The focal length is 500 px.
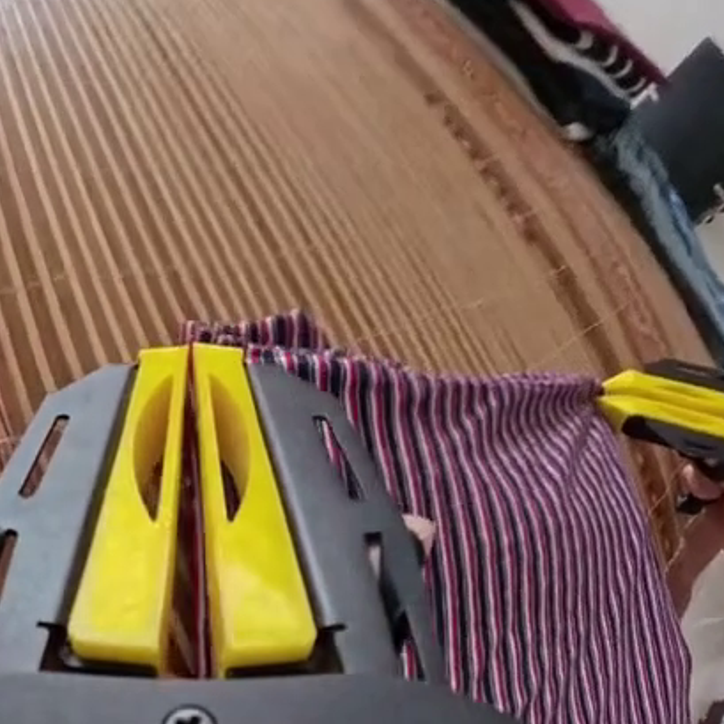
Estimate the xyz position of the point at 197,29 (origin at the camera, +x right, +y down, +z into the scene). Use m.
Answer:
(-0.116, -0.276, 0.343)

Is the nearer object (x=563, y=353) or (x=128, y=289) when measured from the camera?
(x=128, y=289)

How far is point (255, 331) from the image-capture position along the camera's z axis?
0.25 m

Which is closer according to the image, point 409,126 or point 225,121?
point 225,121

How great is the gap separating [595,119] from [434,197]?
533 mm

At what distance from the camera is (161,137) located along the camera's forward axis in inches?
10.59

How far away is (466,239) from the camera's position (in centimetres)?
42.5

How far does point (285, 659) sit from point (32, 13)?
40.2 cm

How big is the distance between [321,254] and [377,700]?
0.28m

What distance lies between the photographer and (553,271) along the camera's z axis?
50.0 cm

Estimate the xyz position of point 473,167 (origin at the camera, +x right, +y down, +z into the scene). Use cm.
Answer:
(12.3, -19.4, 50.1)

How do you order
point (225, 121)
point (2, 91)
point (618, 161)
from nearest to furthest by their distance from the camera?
point (2, 91)
point (225, 121)
point (618, 161)

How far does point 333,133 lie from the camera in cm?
37.9

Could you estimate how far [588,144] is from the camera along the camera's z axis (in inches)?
31.09

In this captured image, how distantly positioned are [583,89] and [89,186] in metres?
0.74

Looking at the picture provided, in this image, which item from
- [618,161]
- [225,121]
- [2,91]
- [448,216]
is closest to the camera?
[2,91]

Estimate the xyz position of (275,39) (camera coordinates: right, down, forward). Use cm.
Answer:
(-6.1, -29.6, 40.3)

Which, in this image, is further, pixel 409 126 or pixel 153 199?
pixel 409 126

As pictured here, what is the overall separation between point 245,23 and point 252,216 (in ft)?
0.81

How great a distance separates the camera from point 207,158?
0.934ft

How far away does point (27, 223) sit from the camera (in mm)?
191

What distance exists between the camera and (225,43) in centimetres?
35.6

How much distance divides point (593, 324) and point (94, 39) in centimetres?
51.1
